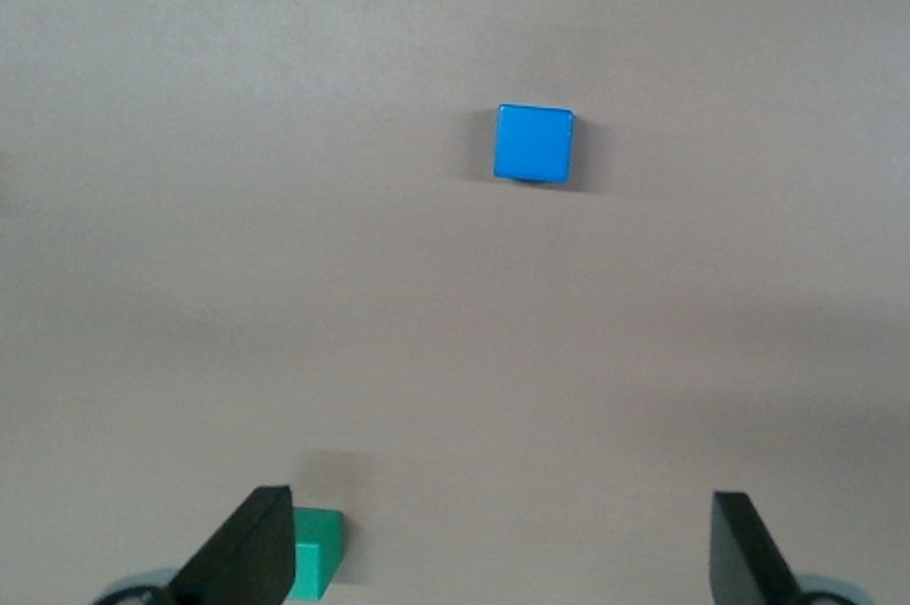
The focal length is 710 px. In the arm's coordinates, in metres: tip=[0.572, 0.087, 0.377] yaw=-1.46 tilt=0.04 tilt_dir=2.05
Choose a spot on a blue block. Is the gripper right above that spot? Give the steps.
Blue block: at (534, 136)
Spot straight below the gripper: (558, 262)
Gap right in the picture ≈ -0.014 m
Gap up in the picture ≈ 0.094 m
Picture right, in the arm's axes = (cos(yaw), sin(yaw)) = (cos(-1.46), sin(-1.46)) = (0.111, -0.994)
Picture up, in the arm's axes = (-sin(yaw), cos(yaw)) = (0.994, 0.111)
Move = gap right × picture right + gap up × picture up = -0.014 × (0.111, -0.994) + 0.094 × (0.994, 0.111) = (0.092, 0.024) m
New position = tip + move = (0.572, 0.087) + (0.092, 0.024) = (0.664, 0.111) m
Distance to move = √(0.092² + 0.024²) = 0.095 m
Lined up (within 0.02 m)? 0.095 ≥ 0.02, so no
